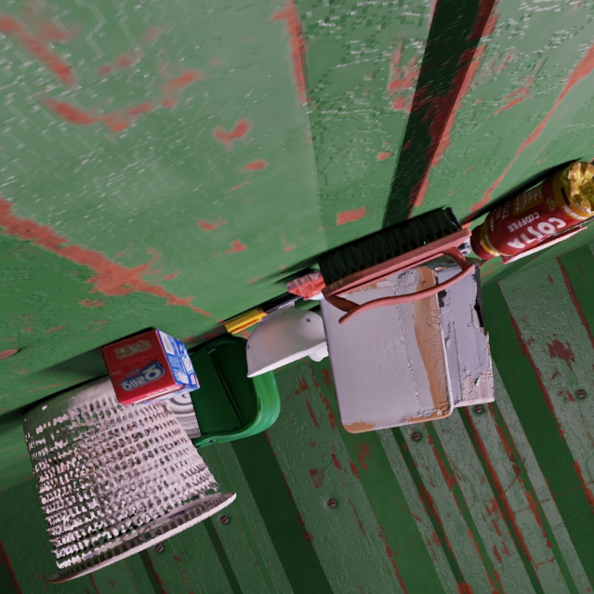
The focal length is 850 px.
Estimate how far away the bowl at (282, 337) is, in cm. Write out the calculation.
Opposite edges: (246, 350), (325, 331)
Actual span across the line of sight ≈ 9.6 cm
Span in pixels = √((325 − 246)² + (350 − 331)²) = 81 px
Depth = focal length × actual span / span in pixels = 850 × 9.6 / 81 = 100.7 cm
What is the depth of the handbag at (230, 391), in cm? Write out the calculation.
Opposite edges: (229, 335), (229, 441)
Actual span across the line of sight ≈ 13.5 cm
Span in pixels = 441 − 335 = 106 px
Depth = focal length × actual span / span in pixels = 850 × 13.5 / 106 = 108.3 cm
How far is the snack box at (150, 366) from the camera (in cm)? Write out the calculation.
Opposite edges: (110, 380), (188, 354)
Actual span across the line of sight ≈ 8.2 cm
Span in pixels = √((188 − 110)² + (380 − 354)²) = 82 px
Depth = focal length × actual span / span in pixels = 850 × 8.2 / 82 = 85.0 cm
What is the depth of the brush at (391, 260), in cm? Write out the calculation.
Opposite edges: (320, 291), (470, 233)
Actual span across the line of sight ≈ 15.0 cm
Span in pixels = √((470 − 320)² + (291 − 233)²) = 161 px
Depth = focal length × actual span / span in pixels = 850 × 15.0 / 161 = 79.2 cm
